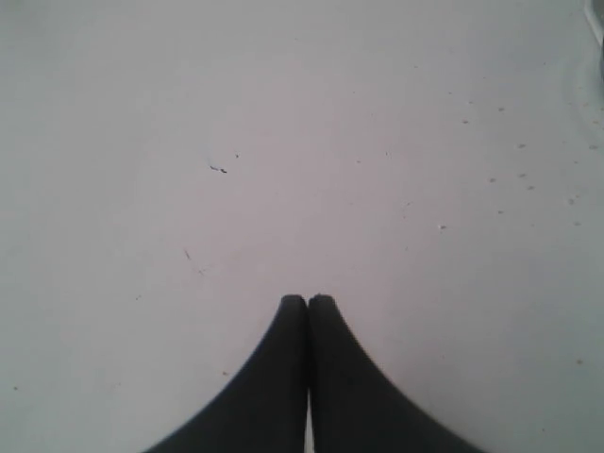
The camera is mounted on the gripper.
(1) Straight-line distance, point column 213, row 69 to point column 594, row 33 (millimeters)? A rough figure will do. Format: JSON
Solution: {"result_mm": 306}
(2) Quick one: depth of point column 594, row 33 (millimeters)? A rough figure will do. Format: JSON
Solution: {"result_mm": 369}
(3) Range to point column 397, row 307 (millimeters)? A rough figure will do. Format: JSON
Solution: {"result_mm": 235}
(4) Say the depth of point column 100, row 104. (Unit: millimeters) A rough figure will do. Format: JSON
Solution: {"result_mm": 376}
